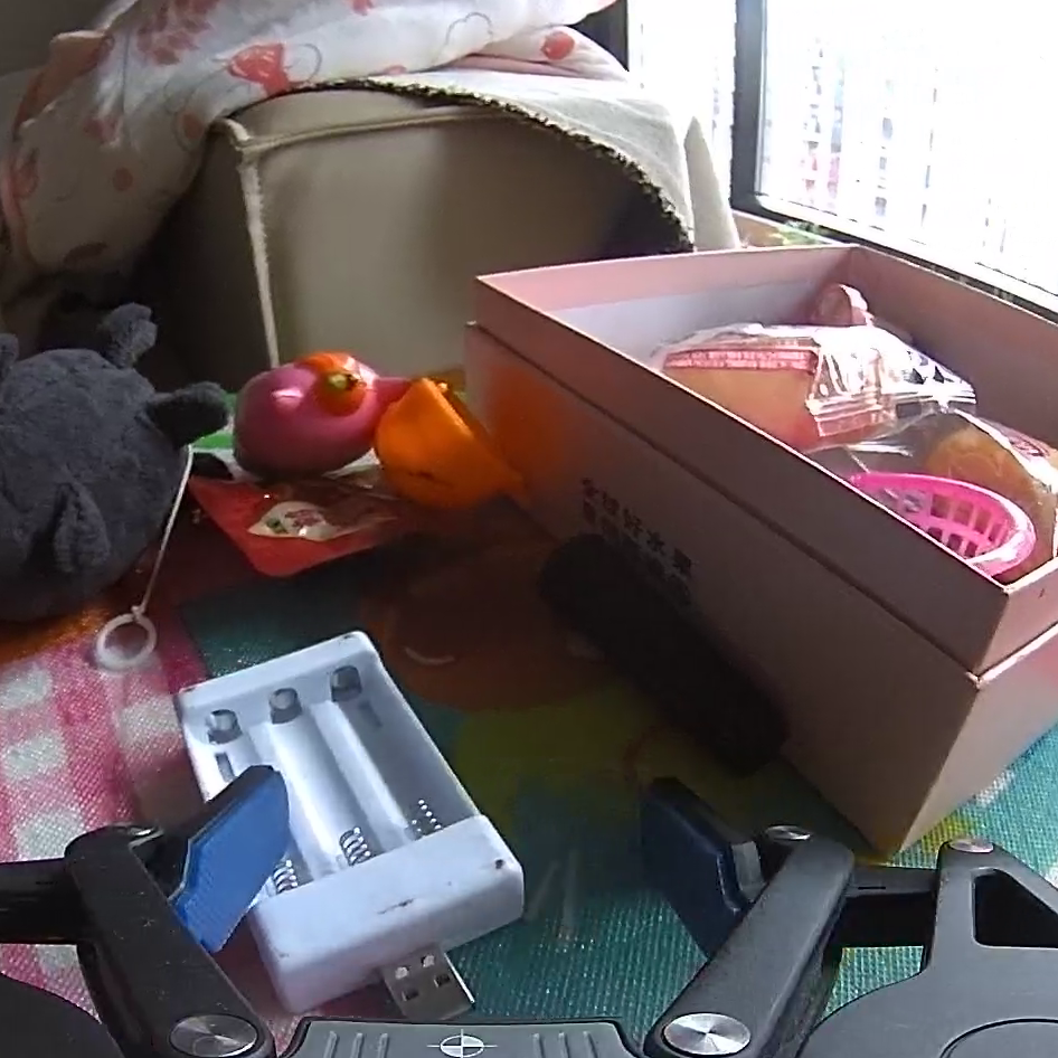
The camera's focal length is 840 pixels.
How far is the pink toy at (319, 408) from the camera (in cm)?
25.2
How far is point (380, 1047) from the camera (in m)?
0.062
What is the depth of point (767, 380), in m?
0.226
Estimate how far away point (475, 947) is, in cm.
14.2
